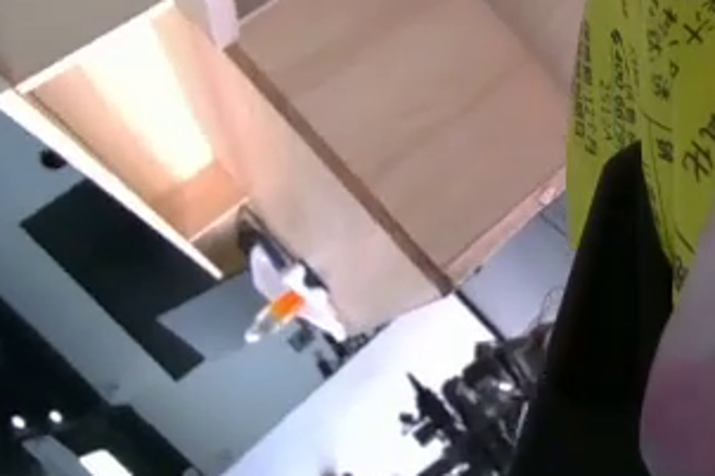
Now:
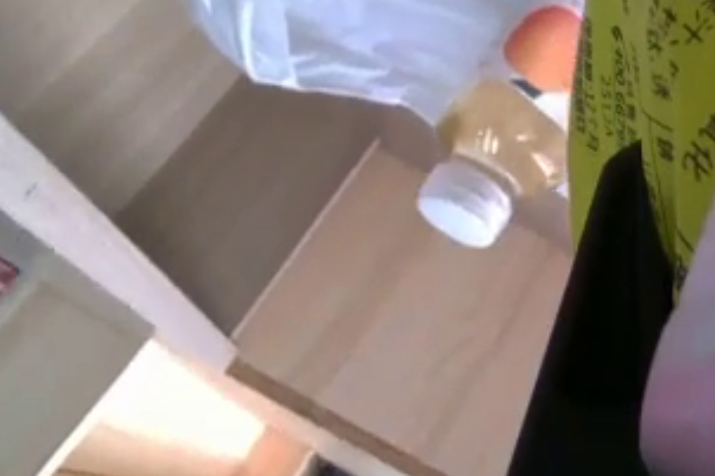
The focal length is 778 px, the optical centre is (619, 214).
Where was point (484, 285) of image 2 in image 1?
[463, 62]
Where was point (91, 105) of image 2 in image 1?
out of view
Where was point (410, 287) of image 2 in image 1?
[399, 43]
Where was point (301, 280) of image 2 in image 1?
[310, 0]
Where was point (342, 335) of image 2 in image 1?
[329, 58]
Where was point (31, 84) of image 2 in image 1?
out of view
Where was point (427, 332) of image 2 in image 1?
[401, 84]
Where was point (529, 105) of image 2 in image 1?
out of view
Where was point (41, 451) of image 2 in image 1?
[46, 57]
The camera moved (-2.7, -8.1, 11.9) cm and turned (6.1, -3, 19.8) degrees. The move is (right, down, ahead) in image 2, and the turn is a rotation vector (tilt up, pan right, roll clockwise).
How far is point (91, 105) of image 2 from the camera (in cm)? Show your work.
Match in image 1: out of view, so can't triangulate
Depth ≈ 55.9 cm
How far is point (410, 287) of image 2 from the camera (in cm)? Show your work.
Match in image 1: (399, 43)
Lens distortion: small
Corrected for the turn = (399, 43) rotated by (-6.1, 3, -19.8) degrees = (415, 203)
Shift in y = 203 - 287 = -84 px
Pixels from centre = 203 - 214 = -11 px
Depth = (focal length × move down - pixels from centre × move ahead) / shift = (778 × (-8.1) - (-11) × 11.9) / (-84) = (-6301.8 - (-130.9)) / (-84) = -6170.9 / (-84) = 73.5 cm
